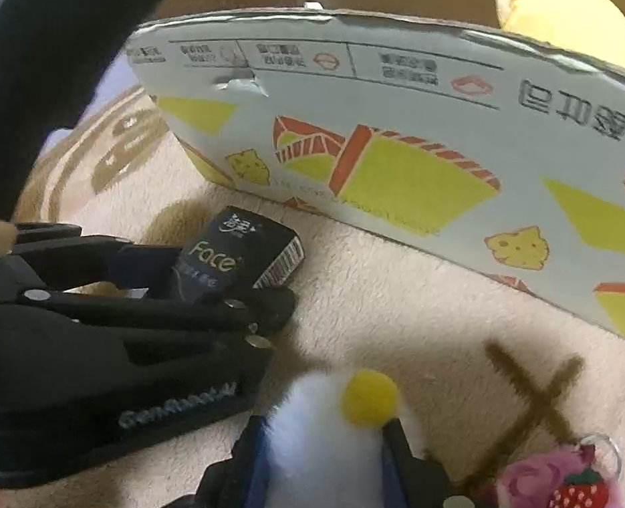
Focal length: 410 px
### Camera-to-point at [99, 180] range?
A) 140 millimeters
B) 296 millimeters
B

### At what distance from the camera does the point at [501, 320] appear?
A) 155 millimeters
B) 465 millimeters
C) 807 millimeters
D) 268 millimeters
A

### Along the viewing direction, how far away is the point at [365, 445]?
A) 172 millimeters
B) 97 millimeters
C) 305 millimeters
B

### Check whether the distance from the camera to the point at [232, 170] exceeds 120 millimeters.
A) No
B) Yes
B

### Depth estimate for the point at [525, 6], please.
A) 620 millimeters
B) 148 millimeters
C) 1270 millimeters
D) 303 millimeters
B

